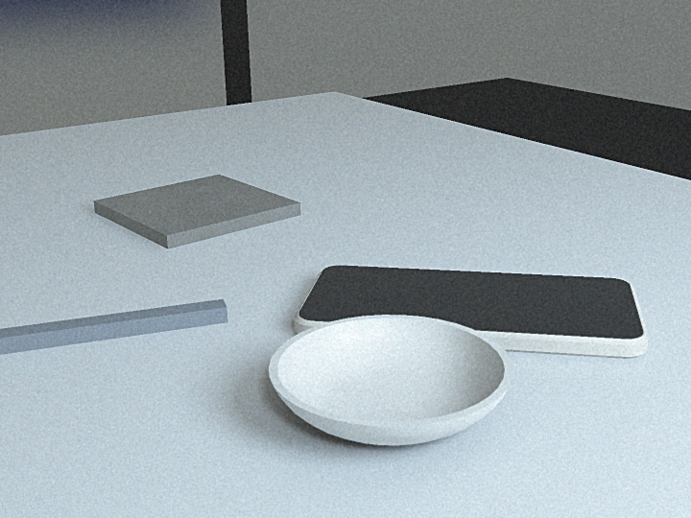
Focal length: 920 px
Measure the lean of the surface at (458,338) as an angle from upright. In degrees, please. 26
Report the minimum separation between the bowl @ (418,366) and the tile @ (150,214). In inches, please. 6.4
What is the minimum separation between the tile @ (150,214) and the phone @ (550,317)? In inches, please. 3.6
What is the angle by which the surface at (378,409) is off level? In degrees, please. 0
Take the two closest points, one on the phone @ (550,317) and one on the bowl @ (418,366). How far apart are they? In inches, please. 0.6
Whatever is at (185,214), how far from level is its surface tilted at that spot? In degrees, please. 0
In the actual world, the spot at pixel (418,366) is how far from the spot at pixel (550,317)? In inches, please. 2.6
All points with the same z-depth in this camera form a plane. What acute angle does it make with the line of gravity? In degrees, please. 20
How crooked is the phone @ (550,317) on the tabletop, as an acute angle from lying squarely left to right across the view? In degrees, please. 10
